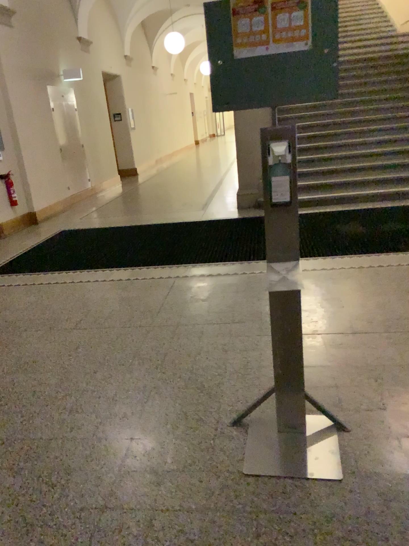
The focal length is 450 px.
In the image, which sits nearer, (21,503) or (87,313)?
(21,503)

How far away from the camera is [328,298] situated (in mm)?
3412

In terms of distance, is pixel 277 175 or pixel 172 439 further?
pixel 172 439

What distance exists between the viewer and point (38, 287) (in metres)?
4.33

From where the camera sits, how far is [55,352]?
9.95ft

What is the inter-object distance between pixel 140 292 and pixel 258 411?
200 cm

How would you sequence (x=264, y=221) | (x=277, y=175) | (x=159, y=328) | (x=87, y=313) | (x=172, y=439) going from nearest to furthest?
(x=277, y=175)
(x=264, y=221)
(x=172, y=439)
(x=159, y=328)
(x=87, y=313)

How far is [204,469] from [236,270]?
250 cm

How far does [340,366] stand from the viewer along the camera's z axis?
2520 mm

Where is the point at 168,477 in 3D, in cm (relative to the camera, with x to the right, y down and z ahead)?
(-15, 87, 187)

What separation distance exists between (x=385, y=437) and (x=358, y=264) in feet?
7.46

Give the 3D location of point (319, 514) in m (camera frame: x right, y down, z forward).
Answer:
(0.42, 0.89, 1.63)

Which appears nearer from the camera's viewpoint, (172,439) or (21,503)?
(21,503)

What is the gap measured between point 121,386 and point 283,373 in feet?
3.31

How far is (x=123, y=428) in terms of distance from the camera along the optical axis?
2.19 metres

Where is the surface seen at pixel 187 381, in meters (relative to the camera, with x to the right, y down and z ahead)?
(-0.09, 0.65, 2.55)

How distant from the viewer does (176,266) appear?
4574mm

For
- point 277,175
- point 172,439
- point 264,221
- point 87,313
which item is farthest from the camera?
point 87,313

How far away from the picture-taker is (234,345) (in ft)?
9.48

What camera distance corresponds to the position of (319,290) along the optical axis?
358 cm

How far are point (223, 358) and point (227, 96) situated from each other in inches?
61.6

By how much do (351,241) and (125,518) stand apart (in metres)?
3.68

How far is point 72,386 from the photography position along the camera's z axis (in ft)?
8.54
